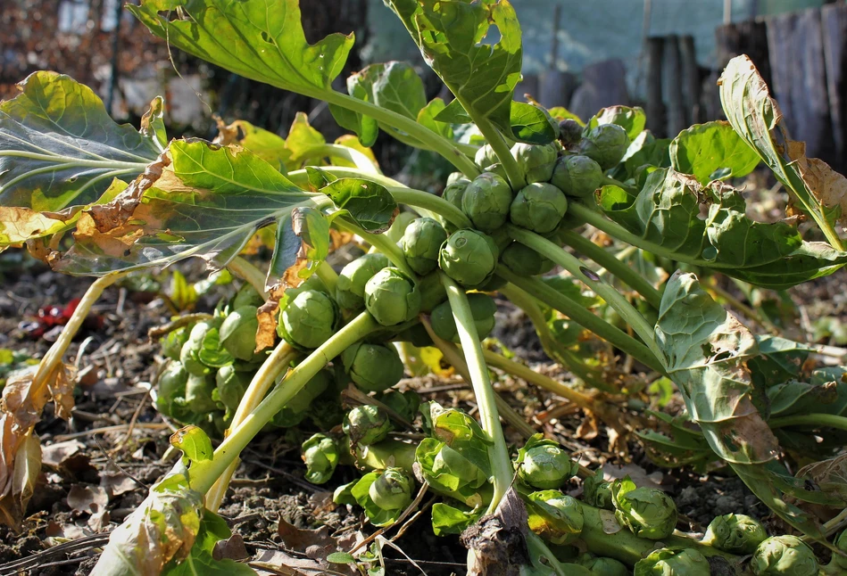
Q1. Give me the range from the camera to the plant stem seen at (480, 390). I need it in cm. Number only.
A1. 60.4

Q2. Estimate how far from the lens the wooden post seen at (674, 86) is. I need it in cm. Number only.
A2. 201.6

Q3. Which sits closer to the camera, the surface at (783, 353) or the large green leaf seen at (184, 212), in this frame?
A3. large green leaf seen at (184, 212)

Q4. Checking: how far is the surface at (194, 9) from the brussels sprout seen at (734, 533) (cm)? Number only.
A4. 45.2

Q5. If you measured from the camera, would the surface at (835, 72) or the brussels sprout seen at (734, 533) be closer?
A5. brussels sprout seen at (734, 533)

